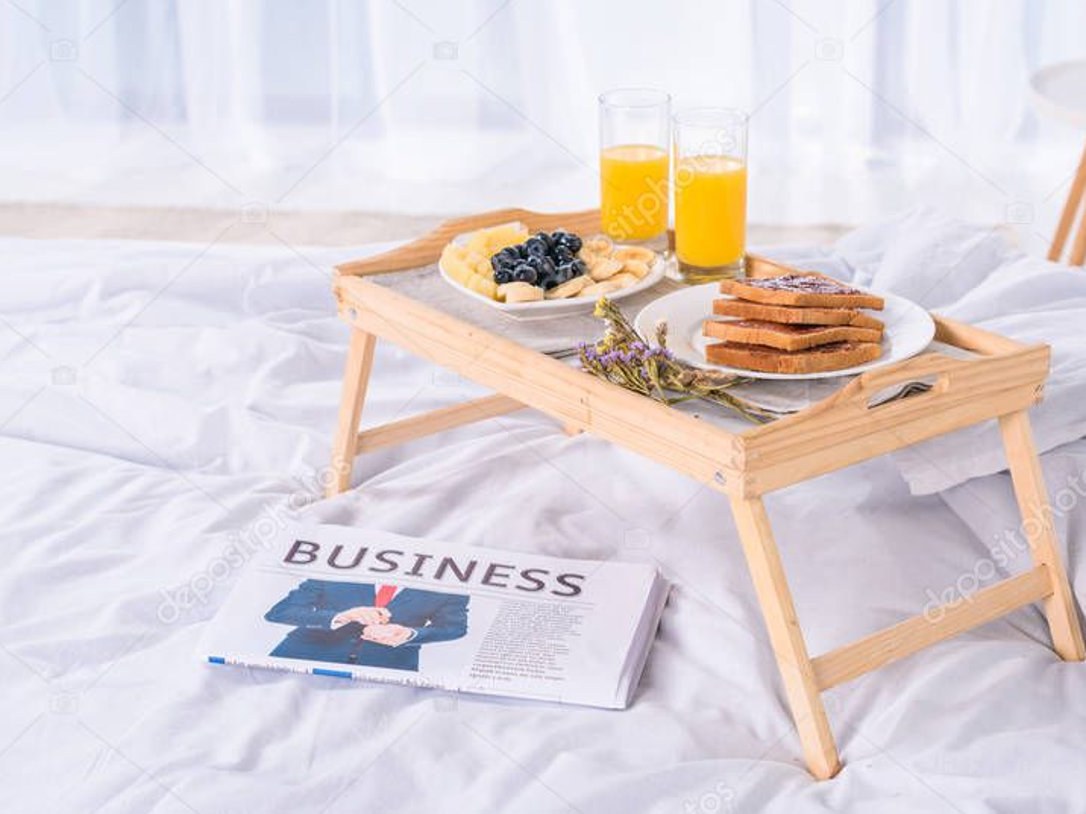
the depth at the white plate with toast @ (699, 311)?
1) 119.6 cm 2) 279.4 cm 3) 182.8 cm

3

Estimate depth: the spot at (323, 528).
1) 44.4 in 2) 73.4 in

2

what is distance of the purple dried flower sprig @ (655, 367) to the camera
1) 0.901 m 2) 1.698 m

2

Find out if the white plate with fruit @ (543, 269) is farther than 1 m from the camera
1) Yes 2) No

1

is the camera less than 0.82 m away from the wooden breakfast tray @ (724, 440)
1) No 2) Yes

1

